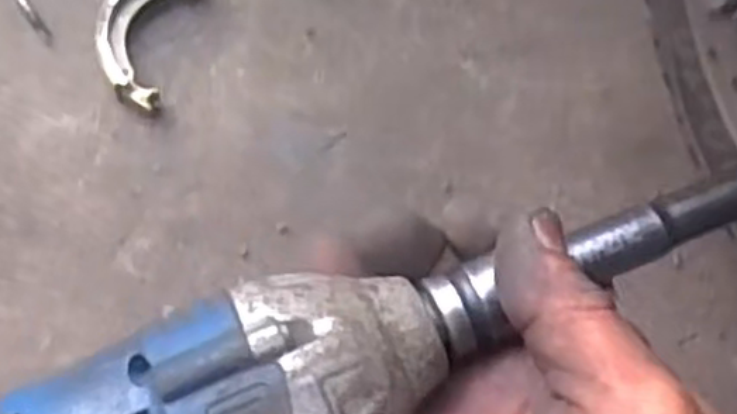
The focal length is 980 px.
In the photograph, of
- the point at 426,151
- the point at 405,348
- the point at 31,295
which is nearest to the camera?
the point at 405,348

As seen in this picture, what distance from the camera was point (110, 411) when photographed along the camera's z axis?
0.774ft

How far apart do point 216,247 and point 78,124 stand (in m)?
0.09

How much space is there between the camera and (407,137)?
0.47 meters

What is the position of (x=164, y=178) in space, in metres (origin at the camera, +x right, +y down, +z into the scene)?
(-0.095, -0.013, 0.449)

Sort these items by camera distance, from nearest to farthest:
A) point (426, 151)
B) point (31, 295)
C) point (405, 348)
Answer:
point (405, 348) < point (31, 295) < point (426, 151)

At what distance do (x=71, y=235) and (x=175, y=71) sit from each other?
93 millimetres

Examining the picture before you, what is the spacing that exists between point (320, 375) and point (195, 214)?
0.22 meters

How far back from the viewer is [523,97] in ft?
1.59

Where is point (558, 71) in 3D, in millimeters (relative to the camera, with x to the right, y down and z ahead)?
(90, -65, 492)

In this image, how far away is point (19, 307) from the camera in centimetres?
42.4

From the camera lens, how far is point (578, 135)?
1.588 feet

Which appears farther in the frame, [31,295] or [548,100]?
[548,100]

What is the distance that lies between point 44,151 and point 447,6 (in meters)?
0.21

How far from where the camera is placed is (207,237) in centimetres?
44.4

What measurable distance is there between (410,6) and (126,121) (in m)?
0.15

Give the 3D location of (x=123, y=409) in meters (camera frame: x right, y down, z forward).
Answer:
(-0.060, 0.050, 0.236)

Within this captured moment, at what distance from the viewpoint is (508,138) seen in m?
0.48

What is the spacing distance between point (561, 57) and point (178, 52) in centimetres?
18.6

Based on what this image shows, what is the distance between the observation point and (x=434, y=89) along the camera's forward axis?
0.48 metres

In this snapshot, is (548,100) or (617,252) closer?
(617,252)

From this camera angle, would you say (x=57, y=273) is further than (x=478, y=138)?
No

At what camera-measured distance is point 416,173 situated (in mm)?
467
